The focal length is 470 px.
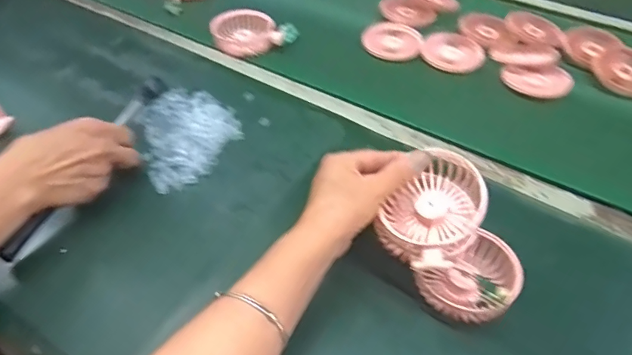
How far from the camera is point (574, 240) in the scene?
493 mm

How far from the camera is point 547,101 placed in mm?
661

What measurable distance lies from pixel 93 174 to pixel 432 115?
18.32 inches

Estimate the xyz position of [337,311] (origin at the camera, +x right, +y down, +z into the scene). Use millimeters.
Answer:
(19, 120, 422)

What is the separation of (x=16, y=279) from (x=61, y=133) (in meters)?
0.15

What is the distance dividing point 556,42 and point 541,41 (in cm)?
2.6

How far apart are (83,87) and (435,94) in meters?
0.50

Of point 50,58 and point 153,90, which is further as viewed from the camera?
point 50,58

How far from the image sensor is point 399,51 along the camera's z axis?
720 mm

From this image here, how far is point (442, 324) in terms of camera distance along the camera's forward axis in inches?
16.82

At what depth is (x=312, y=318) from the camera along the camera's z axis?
414 millimetres

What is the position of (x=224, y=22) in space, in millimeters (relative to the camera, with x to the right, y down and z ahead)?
(-140, -238, 726)

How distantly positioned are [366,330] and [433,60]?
1.468 feet

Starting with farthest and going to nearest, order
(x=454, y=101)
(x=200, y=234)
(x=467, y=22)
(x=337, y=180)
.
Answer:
(x=467, y=22) > (x=454, y=101) > (x=200, y=234) > (x=337, y=180)

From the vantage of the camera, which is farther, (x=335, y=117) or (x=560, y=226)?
(x=335, y=117)

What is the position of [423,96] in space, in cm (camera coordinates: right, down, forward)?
(15.9, -12.1, 70.5)

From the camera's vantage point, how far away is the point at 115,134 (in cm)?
47.3

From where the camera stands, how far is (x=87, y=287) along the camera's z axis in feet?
1.51

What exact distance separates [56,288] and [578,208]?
540 mm

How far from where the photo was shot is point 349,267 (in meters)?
0.45

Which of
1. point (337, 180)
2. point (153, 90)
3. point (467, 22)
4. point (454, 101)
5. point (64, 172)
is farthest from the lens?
point (467, 22)

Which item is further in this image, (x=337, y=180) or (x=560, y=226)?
(x=560, y=226)

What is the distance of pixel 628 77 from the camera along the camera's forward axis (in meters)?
0.69
